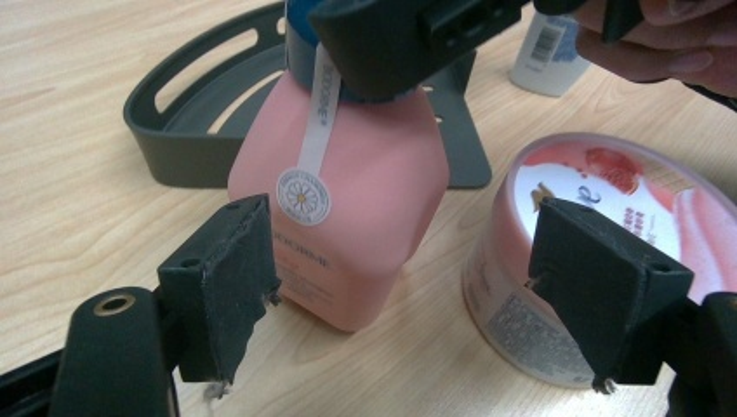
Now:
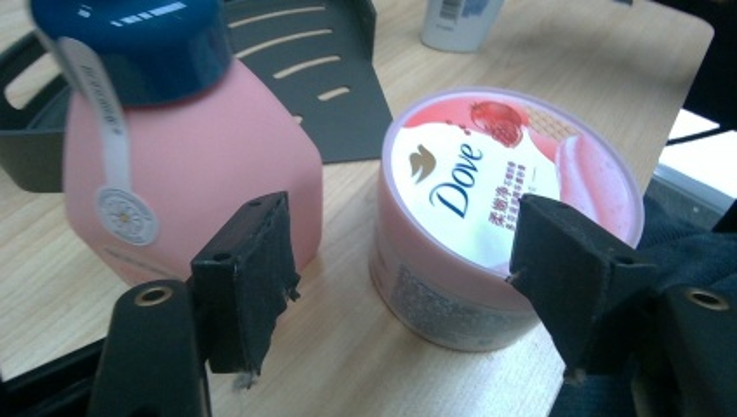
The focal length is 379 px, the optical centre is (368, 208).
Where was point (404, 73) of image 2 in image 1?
[493, 109]
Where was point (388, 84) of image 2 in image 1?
[479, 118]
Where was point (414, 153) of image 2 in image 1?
[535, 190]
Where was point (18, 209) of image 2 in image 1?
[154, 199]
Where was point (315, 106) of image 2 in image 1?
hidden
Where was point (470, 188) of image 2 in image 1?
hidden
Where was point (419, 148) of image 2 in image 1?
[540, 186]
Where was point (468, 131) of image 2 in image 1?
[585, 174]
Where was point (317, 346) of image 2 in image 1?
[413, 359]
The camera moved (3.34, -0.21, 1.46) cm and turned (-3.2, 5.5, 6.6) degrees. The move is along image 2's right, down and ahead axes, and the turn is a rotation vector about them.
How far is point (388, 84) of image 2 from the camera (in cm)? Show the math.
Same point in image 1: (479, 118)
Lens distortion: small
With the camera's turn undone = (479, 118) rotated by (3.2, -5.5, -6.6) degrees = (430, 87)
Disparity in x = 430 - 388 = 42 px
Pixels from centre = 430 - 368 = 62 px
Depth = (focal length * move right - pixels from centre * move ahead) / disparity = (379 * 3.34 - 62 * 1.46) / 42 = (1265.86 - 90.52) / 42 = 1175.34 / 42 = 28.0 cm
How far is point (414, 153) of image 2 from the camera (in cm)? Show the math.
Same point in image 1: (535, 190)
Lens distortion: small
With the camera's turn undone = (535, 190) rotated by (3.2, -5.5, -6.6) degrees = (490, 153)
Disparity in x = 490 - 414 = 76 px
Pixels from centre = 490 - 368 = 122 px
Depth = (focal length * move right - pixels from centre * move ahead) / disparity = (379 * 3.34 - 122 * 1.46) / 76 = (1265.86 - 178.12) / 76 = 1087.74 / 76 = 14.3 cm
